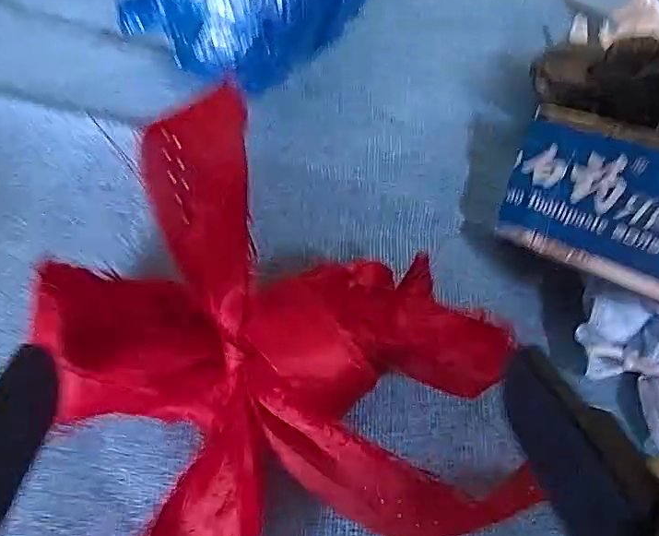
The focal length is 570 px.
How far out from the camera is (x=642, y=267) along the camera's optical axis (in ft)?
0.520

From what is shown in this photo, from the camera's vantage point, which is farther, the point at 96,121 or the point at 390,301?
the point at 96,121

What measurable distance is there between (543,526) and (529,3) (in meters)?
0.263

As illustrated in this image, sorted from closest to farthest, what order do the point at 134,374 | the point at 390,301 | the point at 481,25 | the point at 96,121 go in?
the point at 134,374, the point at 390,301, the point at 96,121, the point at 481,25

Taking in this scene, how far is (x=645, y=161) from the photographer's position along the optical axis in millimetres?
159

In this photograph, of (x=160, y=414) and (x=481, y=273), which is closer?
(x=160, y=414)

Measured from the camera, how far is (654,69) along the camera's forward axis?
166mm

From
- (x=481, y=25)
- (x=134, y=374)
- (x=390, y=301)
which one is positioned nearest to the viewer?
(x=134, y=374)

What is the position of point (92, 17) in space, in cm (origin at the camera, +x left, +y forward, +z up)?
(9.6, 19.8, 10.0)

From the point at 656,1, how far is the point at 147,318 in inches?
11.06

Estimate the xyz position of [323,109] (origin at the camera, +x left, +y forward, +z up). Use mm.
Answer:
(2, 202, 58)

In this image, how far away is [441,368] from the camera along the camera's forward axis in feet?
0.456

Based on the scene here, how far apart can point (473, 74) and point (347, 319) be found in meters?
0.151

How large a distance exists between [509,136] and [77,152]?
16.8 cm

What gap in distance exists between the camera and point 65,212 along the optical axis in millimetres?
158

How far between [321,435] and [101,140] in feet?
0.383

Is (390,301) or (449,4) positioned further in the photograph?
(449,4)

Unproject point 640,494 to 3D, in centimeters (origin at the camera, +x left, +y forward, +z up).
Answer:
(-4.4, 6.7, -3.3)

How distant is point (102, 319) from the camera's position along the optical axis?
124 millimetres

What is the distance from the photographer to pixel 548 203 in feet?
0.585

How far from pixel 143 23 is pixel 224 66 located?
0.029m

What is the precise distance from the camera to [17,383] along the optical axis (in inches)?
3.23

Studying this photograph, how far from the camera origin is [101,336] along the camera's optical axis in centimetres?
12.1
